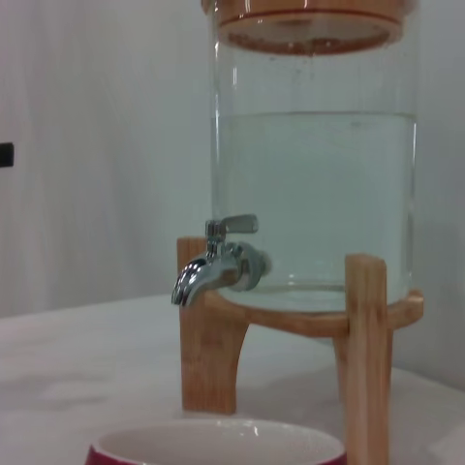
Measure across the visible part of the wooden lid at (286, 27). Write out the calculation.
Physical size ≈ 12.1 cm
Opposite edges: (218, 27), (401, 27)
Apparent size = 401 − 218 = 183 px
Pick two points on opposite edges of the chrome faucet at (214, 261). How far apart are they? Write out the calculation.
Physical size ≈ 4.3 cm
Opposite edges: (206, 223), (220, 287)
Apparent size = √((220 − 206)² + (287 − 223)²) = 66 px
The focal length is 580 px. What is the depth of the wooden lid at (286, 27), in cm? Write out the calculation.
Depth = focal length × physical size / apparent size = 580 × 12.1 / 183 = 38.3 cm
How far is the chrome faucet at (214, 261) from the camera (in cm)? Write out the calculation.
Depth = focal length × physical size / apparent size = 580 × 4.3 / 66 = 37.8 cm
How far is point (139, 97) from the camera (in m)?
0.97
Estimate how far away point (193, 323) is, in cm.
47.2
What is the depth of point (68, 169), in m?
1.22
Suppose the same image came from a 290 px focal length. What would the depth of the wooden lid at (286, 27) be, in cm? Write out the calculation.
Depth = focal length × physical size / apparent size = 290 × 12.1 / 183 = 19.2 cm
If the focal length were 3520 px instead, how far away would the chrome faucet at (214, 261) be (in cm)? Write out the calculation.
Depth = focal length × physical size / apparent size = 3520 × 4.3 / 66 = 229.3 cm
